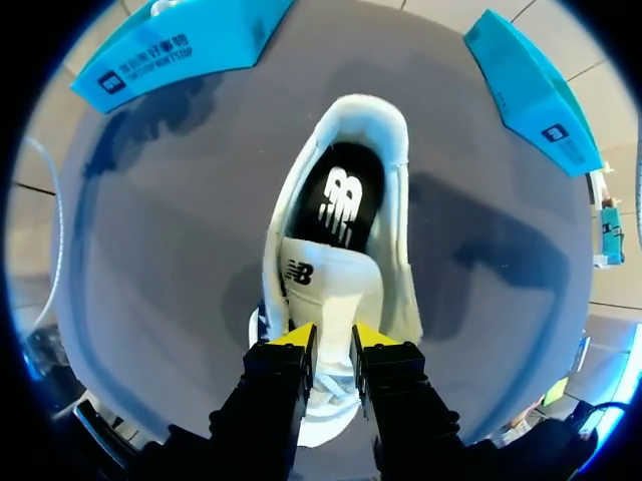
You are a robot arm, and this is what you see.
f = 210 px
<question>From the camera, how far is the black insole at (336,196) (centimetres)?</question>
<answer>The camera is 15.8 cm from the black insole at (336,196).</answer>
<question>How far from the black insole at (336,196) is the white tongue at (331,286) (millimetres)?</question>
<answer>Estimated: 79 mm.</answer>
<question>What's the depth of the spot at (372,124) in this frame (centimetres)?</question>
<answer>The camera is 9.3 cm from the spot at (372,124).</answer>
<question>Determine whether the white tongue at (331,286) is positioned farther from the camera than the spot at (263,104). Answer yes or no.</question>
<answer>no</answer>
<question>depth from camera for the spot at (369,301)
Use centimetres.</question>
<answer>10.4 cm.</answer>
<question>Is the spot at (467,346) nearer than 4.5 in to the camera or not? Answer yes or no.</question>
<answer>no</answer>
